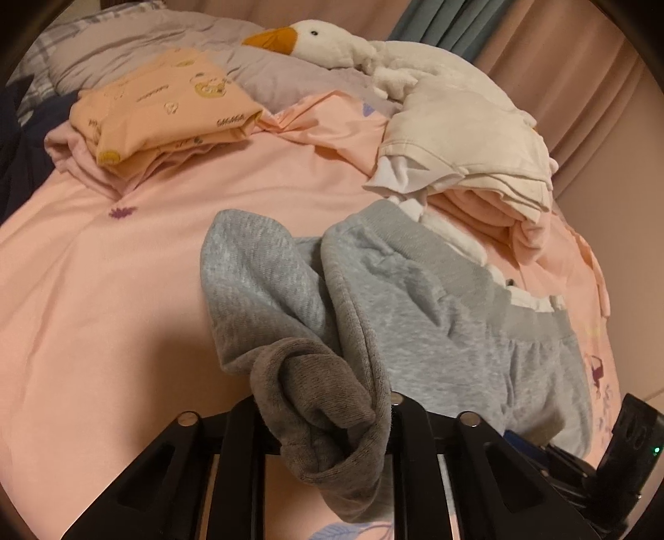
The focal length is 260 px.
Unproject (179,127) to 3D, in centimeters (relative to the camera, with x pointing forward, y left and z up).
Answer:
(14.6, 11.8, 12.3)

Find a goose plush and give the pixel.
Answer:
(324, 37)

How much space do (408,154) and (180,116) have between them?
0.781 feet

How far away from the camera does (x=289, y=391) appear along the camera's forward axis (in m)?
0.08

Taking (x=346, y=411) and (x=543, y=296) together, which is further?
(x=543, y=296)

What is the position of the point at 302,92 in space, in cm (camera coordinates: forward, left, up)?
(26.1, 3.7, 24.9)

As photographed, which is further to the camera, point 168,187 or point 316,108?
point 316,108

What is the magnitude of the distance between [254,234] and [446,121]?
284 millimetres

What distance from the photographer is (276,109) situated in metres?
0.26

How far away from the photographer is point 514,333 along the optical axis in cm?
20.8

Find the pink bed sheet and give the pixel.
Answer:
(103, 290)

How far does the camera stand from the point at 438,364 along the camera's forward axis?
0.497 ft

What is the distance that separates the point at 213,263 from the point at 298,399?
10.3 cm

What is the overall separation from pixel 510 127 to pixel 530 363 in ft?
1.00

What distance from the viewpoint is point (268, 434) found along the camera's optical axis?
7.3cm

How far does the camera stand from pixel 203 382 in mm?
121

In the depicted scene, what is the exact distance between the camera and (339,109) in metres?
0.27

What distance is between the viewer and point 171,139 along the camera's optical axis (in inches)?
5.81

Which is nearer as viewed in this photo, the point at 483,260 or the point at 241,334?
the point at 241,334
